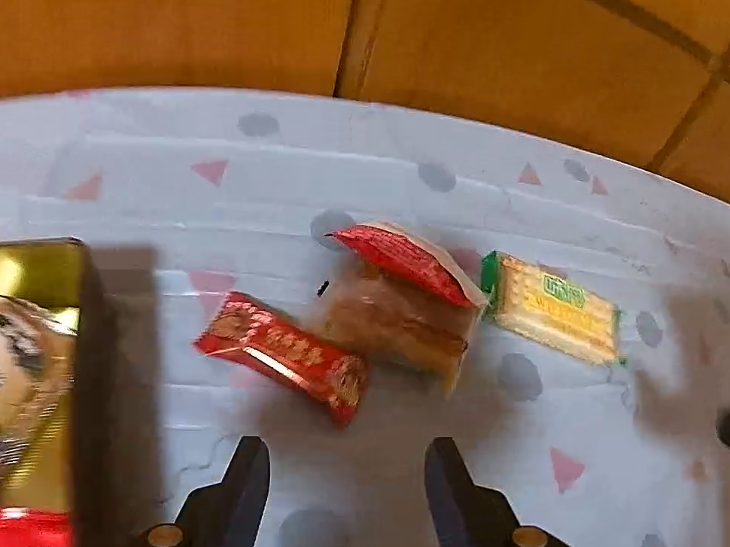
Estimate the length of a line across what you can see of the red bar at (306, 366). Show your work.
Real size ≈ 7.9 cm
Edge pixels: (213, 318), (362, 395)
Apparent size = √((362 − 213)² + (395 − 318)²) = 168 px
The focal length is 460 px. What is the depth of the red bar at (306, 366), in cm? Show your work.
Distance = focal length × real size / apparent size = 460 × 7.9 / 168 = 21.6 cm
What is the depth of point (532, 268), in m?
0.273
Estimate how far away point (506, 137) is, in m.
0.377
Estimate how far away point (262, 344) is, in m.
0.206
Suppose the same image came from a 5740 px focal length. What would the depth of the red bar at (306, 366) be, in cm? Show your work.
Distance = focal length × real size / apparent size = 5740 × 7.9 / 168 = 269.9 cm
